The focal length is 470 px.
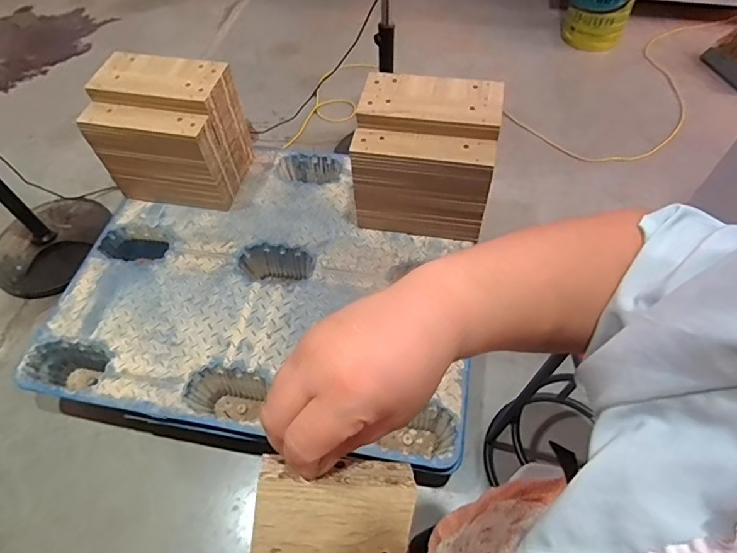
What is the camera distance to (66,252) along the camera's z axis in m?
1.62

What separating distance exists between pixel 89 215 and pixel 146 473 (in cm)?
98.2

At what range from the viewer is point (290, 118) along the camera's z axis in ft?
6.61

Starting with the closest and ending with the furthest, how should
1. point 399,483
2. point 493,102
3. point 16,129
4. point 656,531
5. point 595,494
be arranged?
point 656,531, point 595,494, point 399,483, point 493,102, point 16,129

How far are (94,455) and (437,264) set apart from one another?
1341 mm

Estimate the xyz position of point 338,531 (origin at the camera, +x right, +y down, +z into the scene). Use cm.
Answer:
(-1.7, 14.5, 26.7)

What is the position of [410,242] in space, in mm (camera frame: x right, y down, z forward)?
(128, -106, 1434)

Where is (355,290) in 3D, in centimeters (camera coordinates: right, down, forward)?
(-3.5, 3.9, 132.7)

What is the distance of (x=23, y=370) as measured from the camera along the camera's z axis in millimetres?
1236

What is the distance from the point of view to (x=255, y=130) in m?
2.03

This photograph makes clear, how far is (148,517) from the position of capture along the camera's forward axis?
119.9cm

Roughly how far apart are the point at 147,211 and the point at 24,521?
0.90 m

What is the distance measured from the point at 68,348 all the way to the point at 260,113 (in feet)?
4.09

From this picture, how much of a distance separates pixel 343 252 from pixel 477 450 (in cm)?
67.6

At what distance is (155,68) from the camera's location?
1326mm

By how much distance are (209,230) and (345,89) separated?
0.89 metres

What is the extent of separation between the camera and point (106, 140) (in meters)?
1.33

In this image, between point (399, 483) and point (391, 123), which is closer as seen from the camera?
point (399, 483)

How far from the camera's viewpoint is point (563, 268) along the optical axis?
29.6cm

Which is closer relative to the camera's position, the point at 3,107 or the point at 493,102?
the point at 493,102

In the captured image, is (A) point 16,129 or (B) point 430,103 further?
(A) point 16,129

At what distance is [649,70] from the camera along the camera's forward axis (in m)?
1.88

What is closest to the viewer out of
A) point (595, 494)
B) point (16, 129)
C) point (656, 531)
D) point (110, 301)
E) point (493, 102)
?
point (656, 531)
